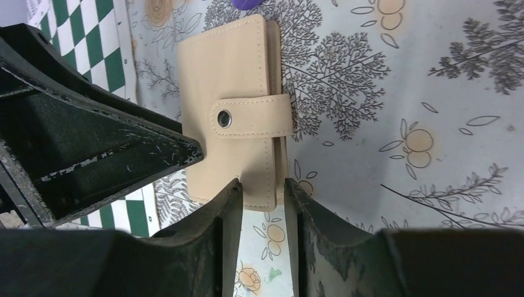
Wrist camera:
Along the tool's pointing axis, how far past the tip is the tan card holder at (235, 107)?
0.03 metres

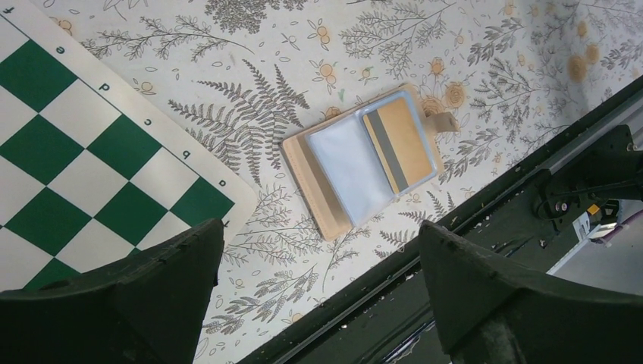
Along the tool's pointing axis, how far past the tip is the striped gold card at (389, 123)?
0.17 metres

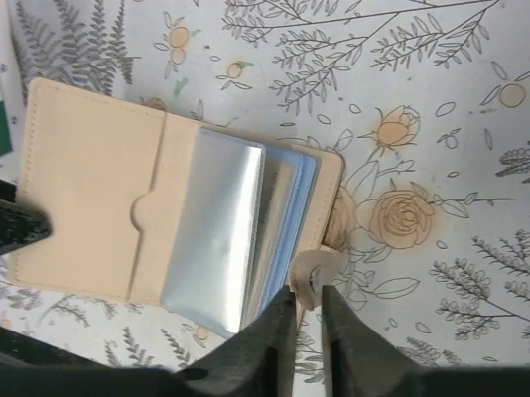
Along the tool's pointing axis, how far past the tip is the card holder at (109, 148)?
0.09 metres

